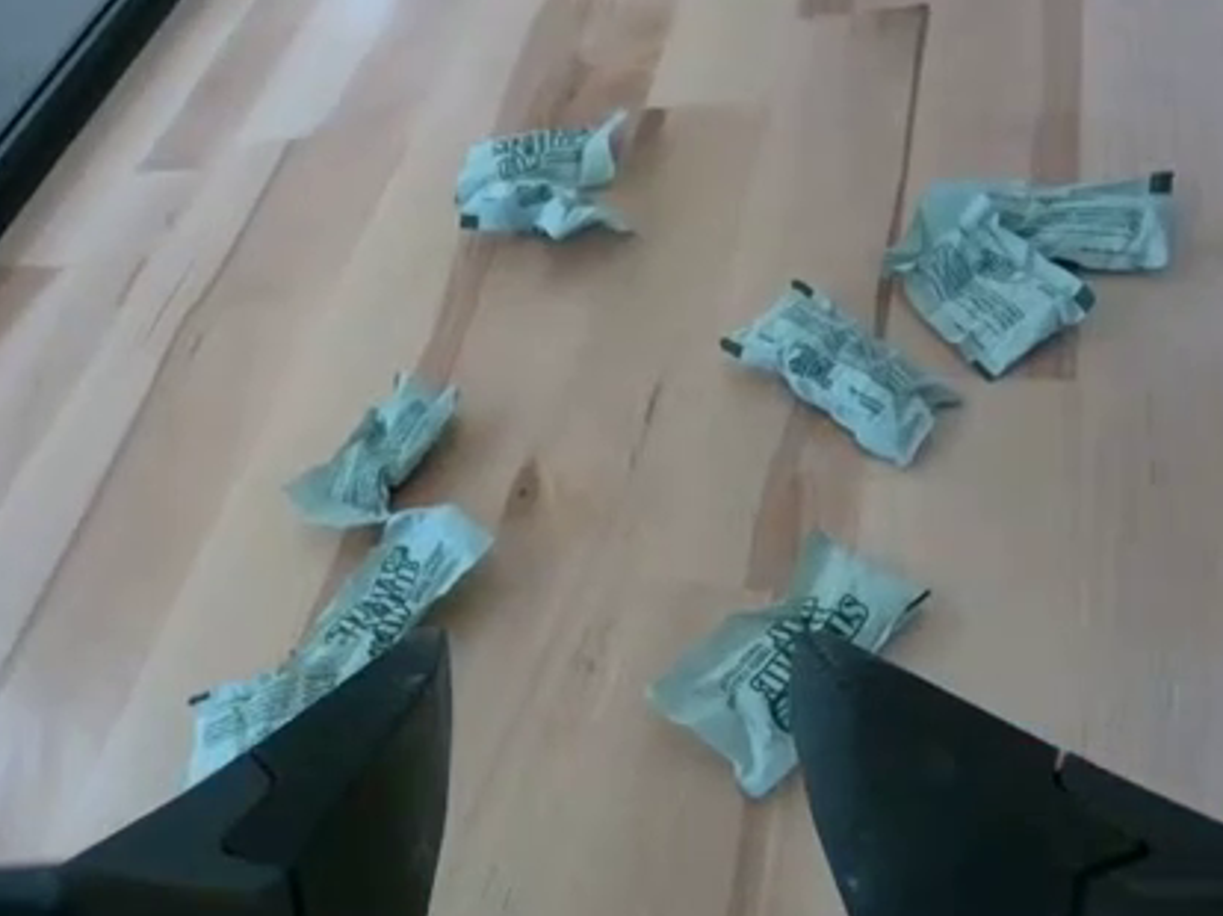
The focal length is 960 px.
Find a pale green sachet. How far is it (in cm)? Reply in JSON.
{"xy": [802, 344], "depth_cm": 23.6}
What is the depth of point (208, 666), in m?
0.25
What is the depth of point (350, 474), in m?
0.26
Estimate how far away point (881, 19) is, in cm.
31.1
